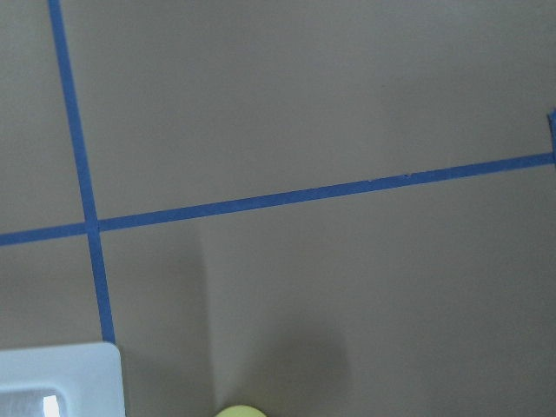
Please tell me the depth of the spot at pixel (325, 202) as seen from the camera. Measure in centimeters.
about 34.0 cm
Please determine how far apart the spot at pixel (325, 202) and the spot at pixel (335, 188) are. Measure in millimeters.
about 15 mm
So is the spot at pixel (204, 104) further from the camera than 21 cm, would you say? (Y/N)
Y
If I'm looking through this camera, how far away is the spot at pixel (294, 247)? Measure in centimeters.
about 33.9 cm
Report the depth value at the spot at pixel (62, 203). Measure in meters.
about 0.333 m
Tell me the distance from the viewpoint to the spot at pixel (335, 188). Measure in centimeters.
about 34.1 cm
